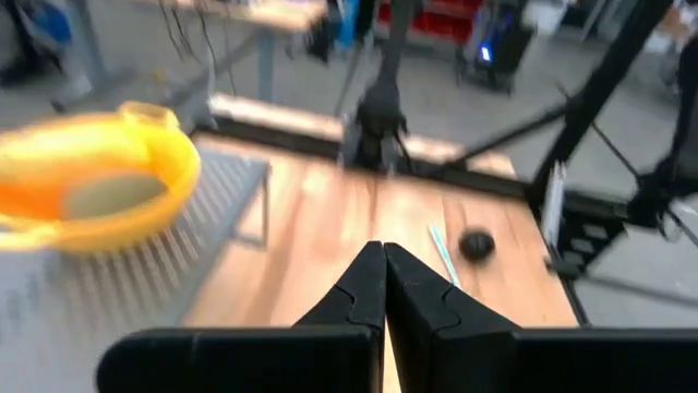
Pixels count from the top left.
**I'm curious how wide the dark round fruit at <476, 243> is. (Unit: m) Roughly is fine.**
About 0.05 meters across.

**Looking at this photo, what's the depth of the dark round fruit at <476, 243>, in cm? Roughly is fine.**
57 centimeters or so.

